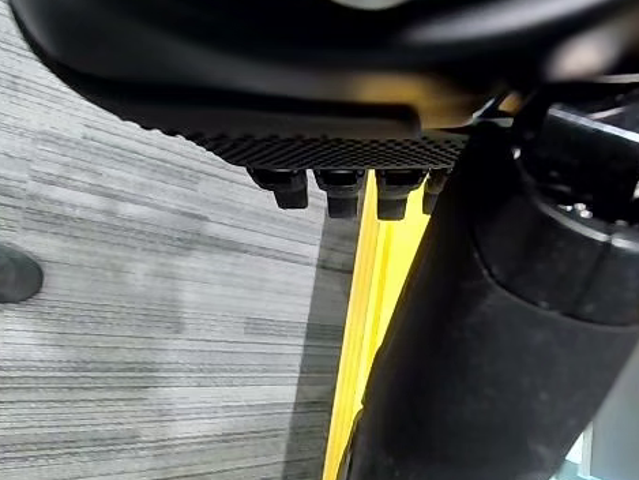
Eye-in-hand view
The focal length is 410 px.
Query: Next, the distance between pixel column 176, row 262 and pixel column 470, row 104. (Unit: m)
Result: 0.571 metres
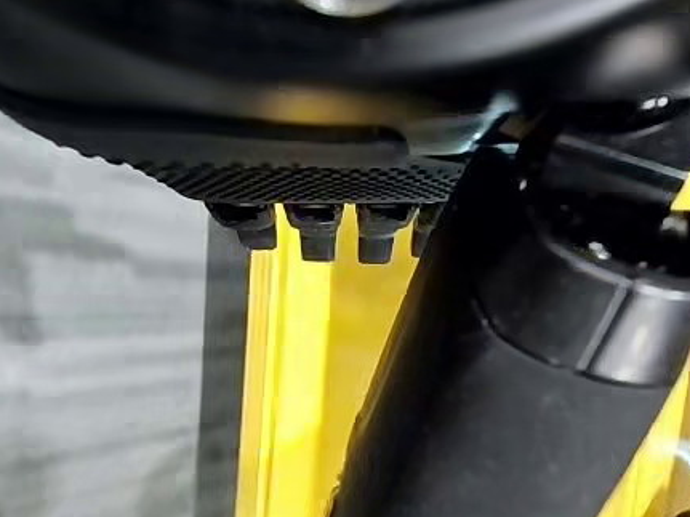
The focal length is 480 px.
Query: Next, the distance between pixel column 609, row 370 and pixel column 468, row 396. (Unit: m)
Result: 0.018 metres
